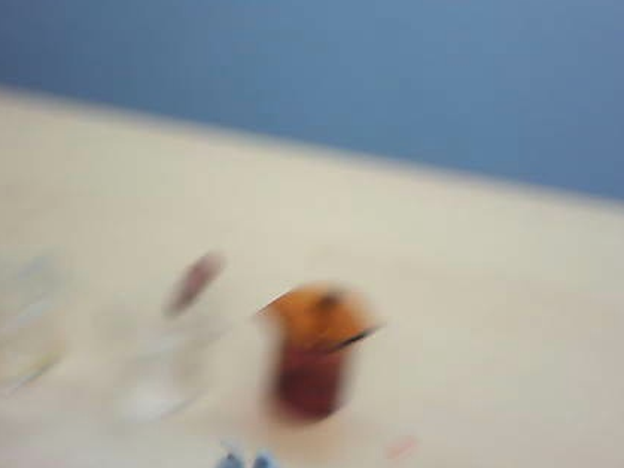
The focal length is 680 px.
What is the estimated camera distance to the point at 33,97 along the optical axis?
807mm

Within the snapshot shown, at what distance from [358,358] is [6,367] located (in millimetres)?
231

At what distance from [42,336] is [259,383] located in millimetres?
153

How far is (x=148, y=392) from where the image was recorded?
433mm

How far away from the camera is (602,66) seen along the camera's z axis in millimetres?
886

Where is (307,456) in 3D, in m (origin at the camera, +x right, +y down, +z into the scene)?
(-0.003, 0.131, 0.404)

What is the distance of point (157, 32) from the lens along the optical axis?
78.1cm

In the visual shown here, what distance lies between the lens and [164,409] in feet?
1.387

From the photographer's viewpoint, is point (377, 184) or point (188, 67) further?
point (188, 67)

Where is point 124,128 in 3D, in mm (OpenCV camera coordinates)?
(-209, -117, 750)

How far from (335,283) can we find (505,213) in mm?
221

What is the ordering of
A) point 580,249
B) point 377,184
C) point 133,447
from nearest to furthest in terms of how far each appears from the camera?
point 133,447
point 580,249
point 377,184

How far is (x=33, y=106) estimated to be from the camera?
30.53 inches

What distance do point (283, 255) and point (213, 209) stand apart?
94 millimetres

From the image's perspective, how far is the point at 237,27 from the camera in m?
0.861

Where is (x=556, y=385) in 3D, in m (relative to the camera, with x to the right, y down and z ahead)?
(0.169, 0.105, 0.476)

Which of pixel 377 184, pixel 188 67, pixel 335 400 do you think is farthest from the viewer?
pixel 188 67

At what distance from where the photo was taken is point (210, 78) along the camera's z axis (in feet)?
2.764

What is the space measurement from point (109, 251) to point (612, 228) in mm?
477

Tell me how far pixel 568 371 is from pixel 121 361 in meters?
0.311

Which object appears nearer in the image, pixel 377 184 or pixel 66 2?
pixel 377 184

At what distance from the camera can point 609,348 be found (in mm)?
517

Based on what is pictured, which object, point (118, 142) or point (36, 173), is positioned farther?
point (118, 142)
